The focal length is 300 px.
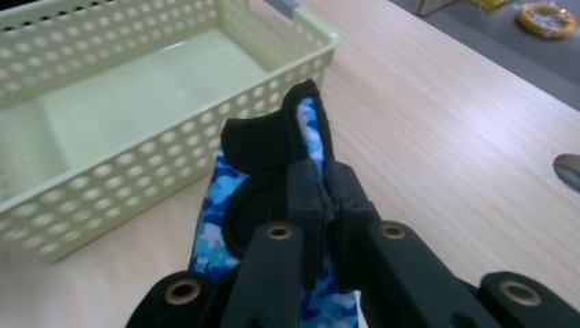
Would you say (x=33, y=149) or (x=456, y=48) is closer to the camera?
(x=33, y=149)

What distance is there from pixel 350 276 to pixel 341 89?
0.277 meters

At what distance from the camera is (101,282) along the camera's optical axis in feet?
0.708

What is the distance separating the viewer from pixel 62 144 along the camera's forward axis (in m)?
0.283

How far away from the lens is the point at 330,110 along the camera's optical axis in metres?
0.310

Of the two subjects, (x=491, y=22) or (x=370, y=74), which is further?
(x=491, y=22)

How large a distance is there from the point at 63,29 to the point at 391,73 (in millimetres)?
347

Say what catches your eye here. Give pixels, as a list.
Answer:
- blue glove (226, 205)

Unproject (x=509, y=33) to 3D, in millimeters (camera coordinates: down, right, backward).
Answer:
(-565, 952, -1276)

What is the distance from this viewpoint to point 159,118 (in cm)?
30.4

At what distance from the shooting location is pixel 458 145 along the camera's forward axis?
28.8 cm

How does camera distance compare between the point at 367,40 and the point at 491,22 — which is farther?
the point at 491,22

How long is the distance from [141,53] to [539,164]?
437 millimetres

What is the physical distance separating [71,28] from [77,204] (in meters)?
0.207

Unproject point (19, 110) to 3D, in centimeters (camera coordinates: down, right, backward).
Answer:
(-5.6, -27.7, -30.4)

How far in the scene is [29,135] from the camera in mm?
288

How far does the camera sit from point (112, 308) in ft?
0.677

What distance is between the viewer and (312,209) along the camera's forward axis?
2.91 inches
